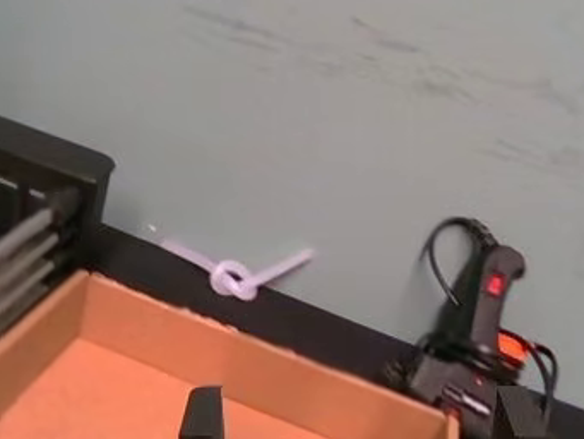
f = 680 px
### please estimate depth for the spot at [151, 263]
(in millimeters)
438 millimeters

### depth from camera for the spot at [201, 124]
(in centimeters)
41.4 centimeters

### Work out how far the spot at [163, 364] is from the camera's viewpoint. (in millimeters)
352 millimeters

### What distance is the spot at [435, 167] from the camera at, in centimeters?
38.0 centimeters

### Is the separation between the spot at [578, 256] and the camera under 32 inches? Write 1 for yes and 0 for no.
1

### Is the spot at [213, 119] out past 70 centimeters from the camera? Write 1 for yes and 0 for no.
0

